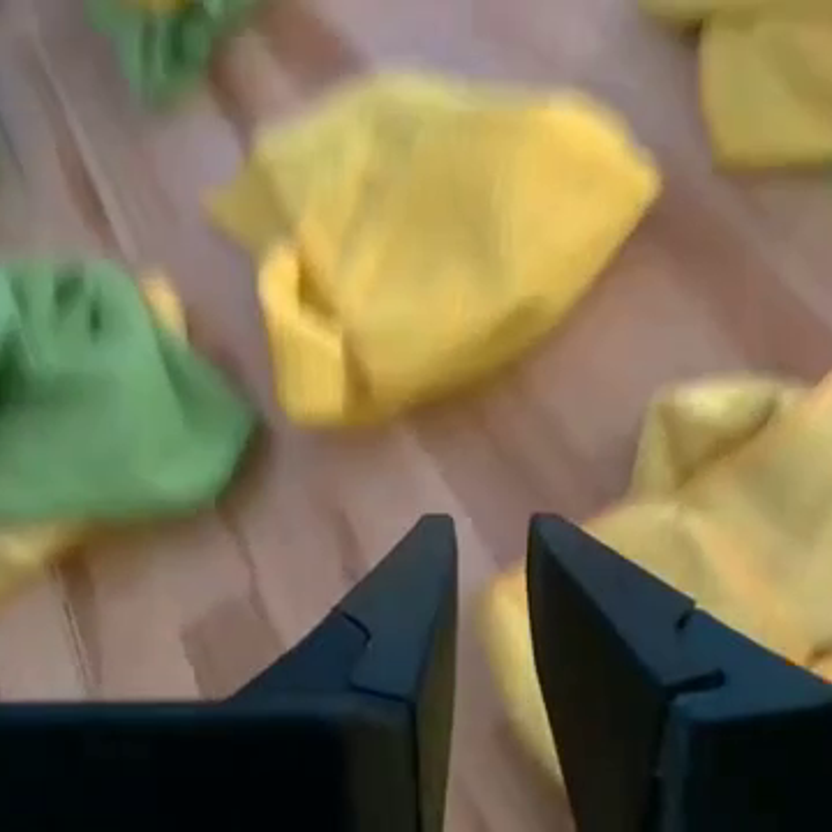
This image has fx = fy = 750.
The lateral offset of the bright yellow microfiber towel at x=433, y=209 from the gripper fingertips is 0.4 inches to the left.
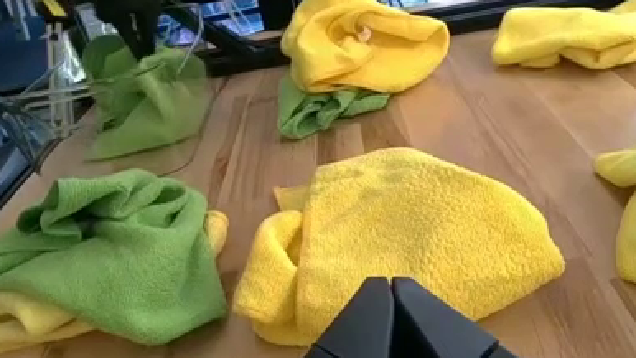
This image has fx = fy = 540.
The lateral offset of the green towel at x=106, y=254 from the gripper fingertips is 6.4 inches to the left.
